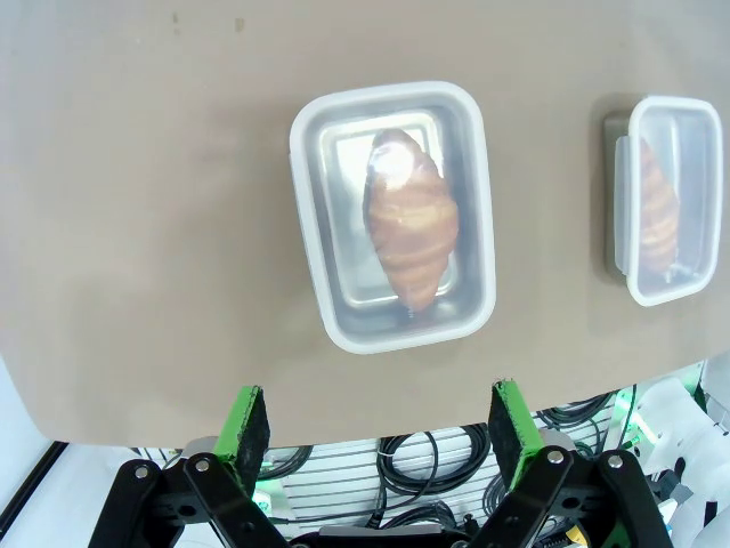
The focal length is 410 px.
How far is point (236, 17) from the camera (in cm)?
27.7
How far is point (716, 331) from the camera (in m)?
0.423
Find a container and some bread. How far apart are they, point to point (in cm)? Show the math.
Container: at (361, 143), depth ≈ 32.0 cm
Bread: at (408, 208), depth ≈ 29.3 cm
Gap across the image ≈ 6.8 cm
Depth gap = 32.0 - 29.3 = 2.7 cm
Distance = √(gap across the image² + depth gap²) = √(6.8² + 2.7²) = 7.3 cm
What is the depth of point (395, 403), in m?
0.406
